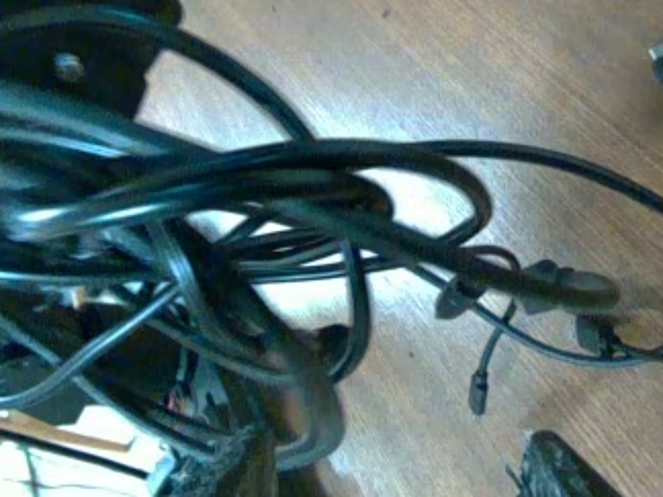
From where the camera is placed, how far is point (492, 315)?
0.308 meters

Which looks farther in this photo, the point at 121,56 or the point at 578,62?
the point at 578,62

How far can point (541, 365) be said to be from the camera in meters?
0.291

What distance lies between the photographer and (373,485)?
356 millimetres

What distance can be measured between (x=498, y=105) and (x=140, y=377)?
0.869 feet

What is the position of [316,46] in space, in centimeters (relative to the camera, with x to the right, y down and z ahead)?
(-0.9, -13.4, 43.8)

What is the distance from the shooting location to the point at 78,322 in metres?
0.390

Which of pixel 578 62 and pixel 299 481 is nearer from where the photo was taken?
pixel 578 62

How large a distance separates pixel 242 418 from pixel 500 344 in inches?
6.76

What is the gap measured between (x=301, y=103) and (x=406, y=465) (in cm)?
23.6

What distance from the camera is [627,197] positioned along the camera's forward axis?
10.66 inches

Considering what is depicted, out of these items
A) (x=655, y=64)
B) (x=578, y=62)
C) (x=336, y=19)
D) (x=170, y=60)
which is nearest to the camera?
(x=655, y=64)

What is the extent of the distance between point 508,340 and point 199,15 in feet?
1.297

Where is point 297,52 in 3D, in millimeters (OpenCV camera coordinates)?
(-22, -134, 452)

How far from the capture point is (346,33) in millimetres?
417

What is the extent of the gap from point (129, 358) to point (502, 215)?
238 millimetres

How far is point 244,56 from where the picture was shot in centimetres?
49.8

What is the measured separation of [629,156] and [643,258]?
0.045m

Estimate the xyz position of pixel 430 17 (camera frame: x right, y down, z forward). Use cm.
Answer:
(5.7, -13.1, 36.6)

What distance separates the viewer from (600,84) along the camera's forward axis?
0.934 feet

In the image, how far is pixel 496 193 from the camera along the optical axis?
1.048 ft

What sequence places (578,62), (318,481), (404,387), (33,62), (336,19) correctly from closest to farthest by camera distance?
(33,62), (578,62), (404,387), (318,481), (336,19)

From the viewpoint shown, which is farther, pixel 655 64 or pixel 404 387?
pixel 404 387
